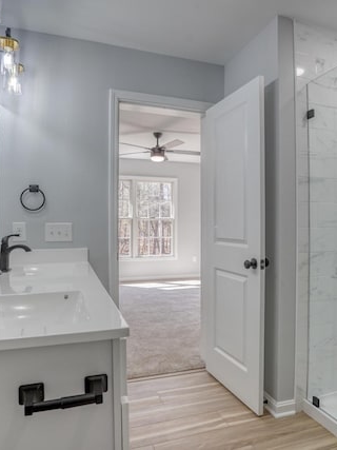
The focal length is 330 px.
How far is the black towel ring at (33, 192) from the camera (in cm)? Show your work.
Edges: (32, 184), (32, 212)
Actual size ≈ 18.5 cm
Apparent size = 212 − 184 = 28 px
Depth = focal length × actual size / apparent size = 330 × 18.5 / 28 = 218.0 cm
